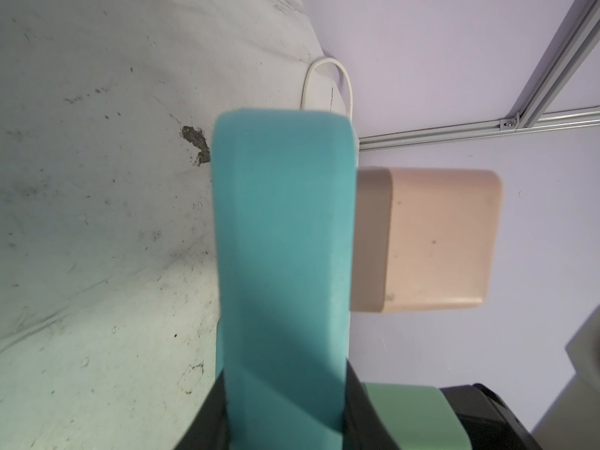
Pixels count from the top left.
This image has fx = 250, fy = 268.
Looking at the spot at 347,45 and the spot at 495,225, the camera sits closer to the spot at 495,225.
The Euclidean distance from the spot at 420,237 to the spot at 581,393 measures 12.0 centimetres.
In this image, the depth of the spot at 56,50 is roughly 11.4 centimetres.
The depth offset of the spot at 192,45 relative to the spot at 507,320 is -44.9 centimetres.
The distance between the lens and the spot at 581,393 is 11.8 centimetres.
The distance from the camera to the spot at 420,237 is 7.3 centimetres.
